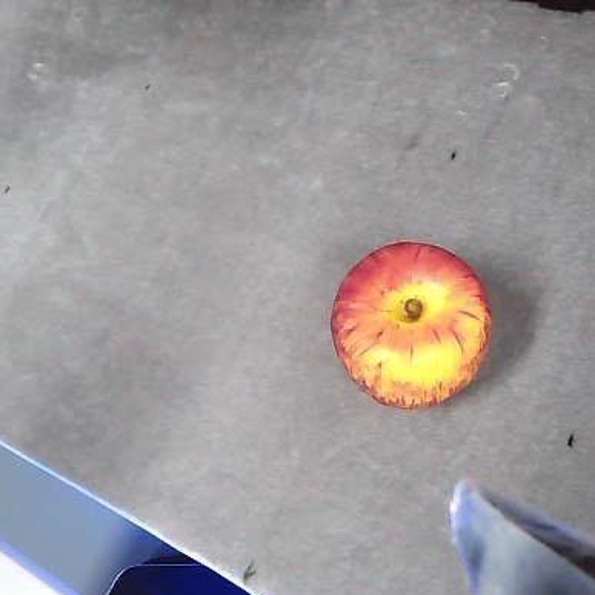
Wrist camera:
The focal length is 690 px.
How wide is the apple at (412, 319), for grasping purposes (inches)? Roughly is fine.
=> 3 in
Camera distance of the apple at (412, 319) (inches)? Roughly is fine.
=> 12 in
